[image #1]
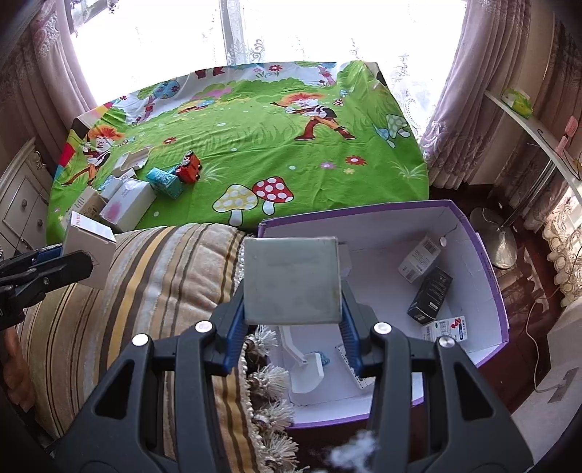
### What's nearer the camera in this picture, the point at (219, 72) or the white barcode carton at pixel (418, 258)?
the white barcode carton at pixel (418, 258)

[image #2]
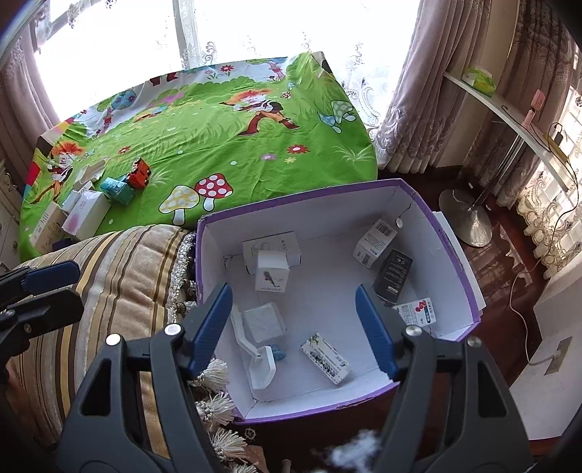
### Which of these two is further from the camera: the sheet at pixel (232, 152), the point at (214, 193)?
the sheet at pixel (232, 152)

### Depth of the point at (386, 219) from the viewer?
37.0 cm

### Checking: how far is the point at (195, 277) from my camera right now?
23.2 cm

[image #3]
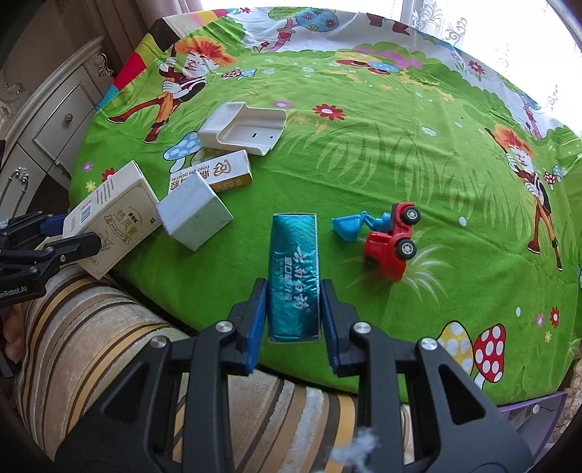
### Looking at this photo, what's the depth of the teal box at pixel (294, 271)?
10.8 cm

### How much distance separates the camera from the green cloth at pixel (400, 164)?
20.1 cm

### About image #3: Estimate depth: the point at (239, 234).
18.0 cm

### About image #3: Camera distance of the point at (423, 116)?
23.8 cm

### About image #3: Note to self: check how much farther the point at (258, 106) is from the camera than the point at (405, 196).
6.5 cm

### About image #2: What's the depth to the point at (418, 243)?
30.9 cm

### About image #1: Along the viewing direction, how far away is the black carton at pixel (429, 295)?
28.4 cm

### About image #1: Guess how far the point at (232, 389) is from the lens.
11.3 cm

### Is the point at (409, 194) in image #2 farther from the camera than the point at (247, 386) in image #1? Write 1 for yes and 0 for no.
1

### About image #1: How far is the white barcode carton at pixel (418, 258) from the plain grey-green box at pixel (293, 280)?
30.1 cm

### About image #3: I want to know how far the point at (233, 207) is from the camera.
19.0 cm

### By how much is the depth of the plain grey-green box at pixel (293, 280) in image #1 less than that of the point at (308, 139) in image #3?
12.4 cm

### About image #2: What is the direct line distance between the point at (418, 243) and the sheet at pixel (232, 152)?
33.7 cm

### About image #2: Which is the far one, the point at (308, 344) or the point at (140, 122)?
the point at (140, 122)

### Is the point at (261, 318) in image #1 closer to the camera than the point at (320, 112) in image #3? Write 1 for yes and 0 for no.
1

